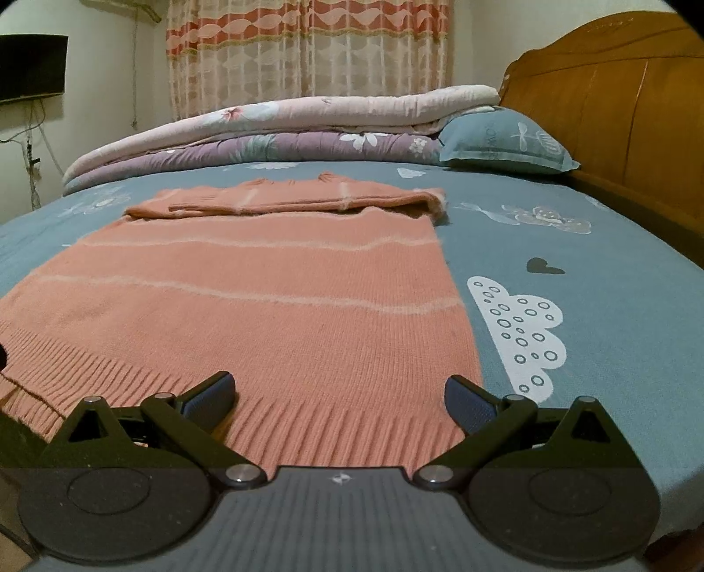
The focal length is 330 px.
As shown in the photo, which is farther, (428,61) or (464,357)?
(428,61)

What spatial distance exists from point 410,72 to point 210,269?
8.346 feet

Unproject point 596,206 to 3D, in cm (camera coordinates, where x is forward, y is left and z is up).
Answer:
(57.9, -60.7, 22.8)

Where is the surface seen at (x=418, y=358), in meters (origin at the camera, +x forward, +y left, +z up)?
(0.158, -0.038, -0.028)

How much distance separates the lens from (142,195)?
63.9cm

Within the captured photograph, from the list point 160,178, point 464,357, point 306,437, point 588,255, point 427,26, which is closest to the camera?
point 306,437

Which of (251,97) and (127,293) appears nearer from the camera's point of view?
(127,293)

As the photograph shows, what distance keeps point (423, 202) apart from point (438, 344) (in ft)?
0.825

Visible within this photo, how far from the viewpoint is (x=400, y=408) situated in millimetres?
134

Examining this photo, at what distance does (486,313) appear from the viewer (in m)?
0.205

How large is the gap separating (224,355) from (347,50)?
2648 mm

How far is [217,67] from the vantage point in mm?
2016

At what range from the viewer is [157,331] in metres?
0.181

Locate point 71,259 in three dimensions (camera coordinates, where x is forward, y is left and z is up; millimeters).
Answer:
(290, 325, 50)

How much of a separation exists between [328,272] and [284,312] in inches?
2.26

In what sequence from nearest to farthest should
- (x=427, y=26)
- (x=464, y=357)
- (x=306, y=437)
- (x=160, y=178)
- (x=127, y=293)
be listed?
(x=306, y=437), (x=464, y=357), (x=127, y=293), (x=160, y=178), (x=427, y=26)

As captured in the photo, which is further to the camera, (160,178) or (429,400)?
(160,178)

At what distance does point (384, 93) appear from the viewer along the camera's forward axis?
213.2cm

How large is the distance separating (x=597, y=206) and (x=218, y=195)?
0.816 metres

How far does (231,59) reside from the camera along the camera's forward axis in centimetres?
198.3

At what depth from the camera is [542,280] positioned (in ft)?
0.805

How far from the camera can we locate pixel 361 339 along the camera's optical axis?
17.3cm

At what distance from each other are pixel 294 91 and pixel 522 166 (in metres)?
2.045
